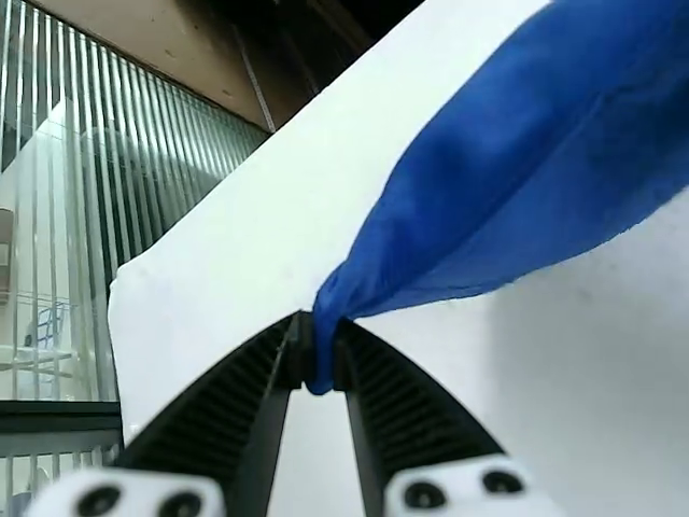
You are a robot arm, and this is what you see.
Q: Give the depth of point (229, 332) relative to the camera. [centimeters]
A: 52 cm
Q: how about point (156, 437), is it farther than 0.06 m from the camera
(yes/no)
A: yes
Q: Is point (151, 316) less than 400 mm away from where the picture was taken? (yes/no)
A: no
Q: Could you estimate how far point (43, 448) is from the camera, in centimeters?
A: 56 cm
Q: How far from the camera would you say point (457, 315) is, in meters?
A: 0.38 m
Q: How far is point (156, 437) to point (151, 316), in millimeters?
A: 573 mm
